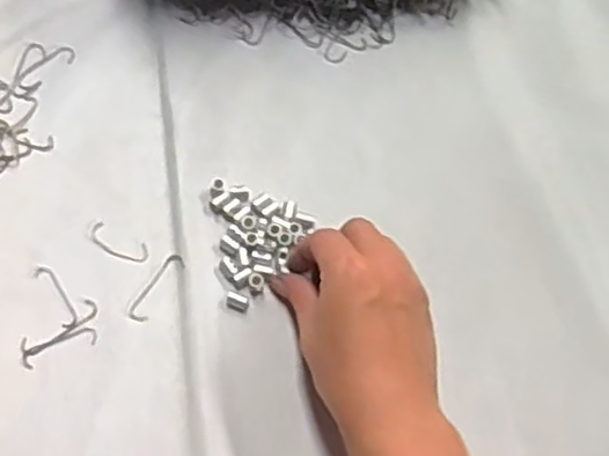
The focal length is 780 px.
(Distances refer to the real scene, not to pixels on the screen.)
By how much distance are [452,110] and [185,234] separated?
0.19m

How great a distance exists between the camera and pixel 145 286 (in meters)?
0.45

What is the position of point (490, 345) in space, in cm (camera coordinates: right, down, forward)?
(10.4, 6.6, 45.2)

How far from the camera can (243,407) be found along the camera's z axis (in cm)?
42.0

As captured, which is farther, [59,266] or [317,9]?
[317,9]

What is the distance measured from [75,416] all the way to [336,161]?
0.22 meters

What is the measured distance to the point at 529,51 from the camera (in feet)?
1.75

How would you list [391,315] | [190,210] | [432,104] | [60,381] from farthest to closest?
[432,104], [190,210], [60,381], [391,315]

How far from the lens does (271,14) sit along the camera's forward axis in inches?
20.76

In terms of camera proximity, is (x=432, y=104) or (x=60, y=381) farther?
(x=432, y=104)

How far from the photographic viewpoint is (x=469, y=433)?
43.0 centimetres

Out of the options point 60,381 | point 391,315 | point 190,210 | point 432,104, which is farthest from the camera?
point 432,104

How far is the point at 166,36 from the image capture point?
0.51 m

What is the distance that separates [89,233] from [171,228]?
0.05 m

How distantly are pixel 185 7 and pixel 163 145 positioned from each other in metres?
0.11

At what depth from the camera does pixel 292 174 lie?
19.11 inches

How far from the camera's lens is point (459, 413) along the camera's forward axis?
436 mm

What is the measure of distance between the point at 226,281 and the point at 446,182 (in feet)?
0.50

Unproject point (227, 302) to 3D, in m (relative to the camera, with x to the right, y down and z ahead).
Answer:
(-0.045, 0.043, 0.443)

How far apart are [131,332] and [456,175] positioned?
0.22m

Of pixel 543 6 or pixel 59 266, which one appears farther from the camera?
pixel 543 6

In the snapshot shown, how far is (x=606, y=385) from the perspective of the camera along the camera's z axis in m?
0.45

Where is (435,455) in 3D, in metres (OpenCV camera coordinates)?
(0.059, 0.103, 0.362)
